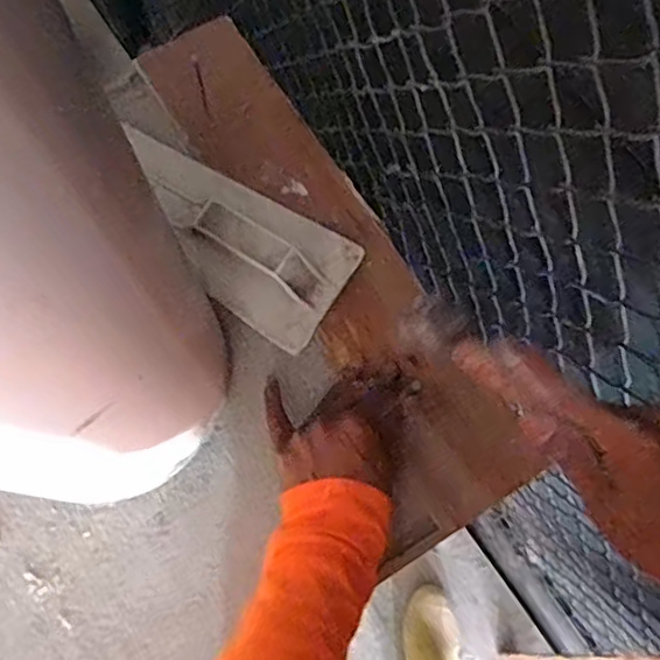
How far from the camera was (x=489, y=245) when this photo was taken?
2.470 ft

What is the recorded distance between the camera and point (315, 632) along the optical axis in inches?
16.16

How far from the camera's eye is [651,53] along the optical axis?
41.6cm

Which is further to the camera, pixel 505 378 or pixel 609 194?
pixel 609 194

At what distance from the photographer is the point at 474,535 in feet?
4.440

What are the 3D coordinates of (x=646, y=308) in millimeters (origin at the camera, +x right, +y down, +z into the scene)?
(263, -18, 563)

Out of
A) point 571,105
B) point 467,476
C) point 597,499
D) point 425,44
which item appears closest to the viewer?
point 597,499

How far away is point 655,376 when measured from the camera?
0.605 metres

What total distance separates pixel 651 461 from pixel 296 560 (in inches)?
9.01

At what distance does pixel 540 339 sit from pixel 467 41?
0.349 m

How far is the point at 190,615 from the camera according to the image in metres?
0.533

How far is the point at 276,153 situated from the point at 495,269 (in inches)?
11.43

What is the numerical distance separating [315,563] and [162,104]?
45.4cm

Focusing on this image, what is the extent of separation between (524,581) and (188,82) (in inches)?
44.67

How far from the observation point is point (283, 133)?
2.103ft

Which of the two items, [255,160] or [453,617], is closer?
[255,160]

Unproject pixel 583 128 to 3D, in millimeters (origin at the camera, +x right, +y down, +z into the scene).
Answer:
(193, -153, 513)

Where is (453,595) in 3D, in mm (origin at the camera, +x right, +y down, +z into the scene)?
(237, 511, 1306)

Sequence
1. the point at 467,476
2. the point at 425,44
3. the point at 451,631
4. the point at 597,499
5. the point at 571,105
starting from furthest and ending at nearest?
the point at 451,631 > the point at 425,44 > the point at 467,476 > the point at 571,105 > the point at 597,499

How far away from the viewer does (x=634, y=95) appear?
0.447 m

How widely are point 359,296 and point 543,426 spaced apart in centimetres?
24.7

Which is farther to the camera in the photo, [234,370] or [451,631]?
[451,631]

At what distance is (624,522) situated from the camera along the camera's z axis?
37.4 centimetres
